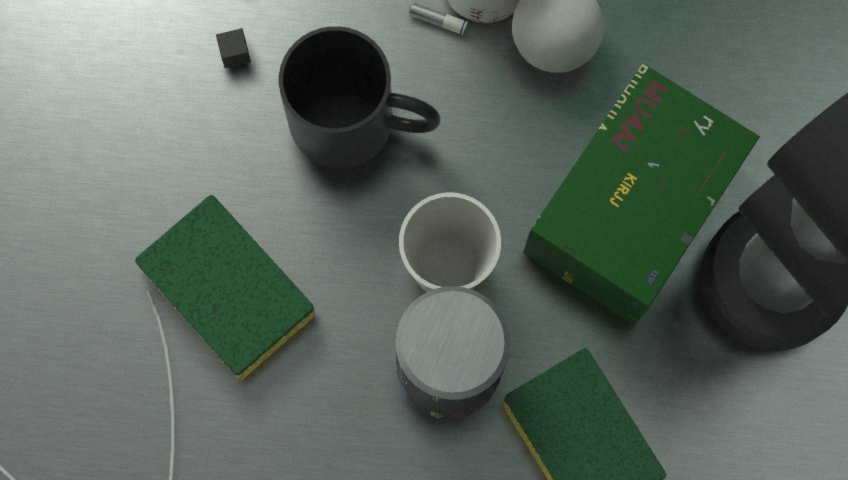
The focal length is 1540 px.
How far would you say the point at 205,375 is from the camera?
109.0 cm

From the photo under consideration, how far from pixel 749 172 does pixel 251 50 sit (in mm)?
380

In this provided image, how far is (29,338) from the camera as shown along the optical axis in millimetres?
1095

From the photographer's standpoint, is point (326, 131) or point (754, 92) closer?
point (326, 131)

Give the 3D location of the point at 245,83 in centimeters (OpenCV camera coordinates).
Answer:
(-13.3, -11.6, 114.2)

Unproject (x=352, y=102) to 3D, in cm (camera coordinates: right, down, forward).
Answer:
(-5.3, -10.2, 113.4)

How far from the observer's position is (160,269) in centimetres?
108.1

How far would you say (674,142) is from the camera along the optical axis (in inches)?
41.76

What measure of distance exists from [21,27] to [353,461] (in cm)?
41.0

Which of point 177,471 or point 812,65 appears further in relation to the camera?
point 812,65

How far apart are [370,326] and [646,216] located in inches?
8.33

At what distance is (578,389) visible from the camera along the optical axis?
1.055 m

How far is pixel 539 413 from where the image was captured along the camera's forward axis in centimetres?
105.1

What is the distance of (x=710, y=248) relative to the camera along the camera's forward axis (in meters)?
1.082

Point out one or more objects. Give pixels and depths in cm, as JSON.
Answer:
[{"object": "battery", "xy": [438, 18], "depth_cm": 114.4}, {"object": "can", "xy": [451, 351], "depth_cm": 98.4}]

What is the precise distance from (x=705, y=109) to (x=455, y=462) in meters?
0.302

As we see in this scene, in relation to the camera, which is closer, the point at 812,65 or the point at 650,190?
the point at 650,190

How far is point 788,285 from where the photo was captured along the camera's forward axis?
0.996m
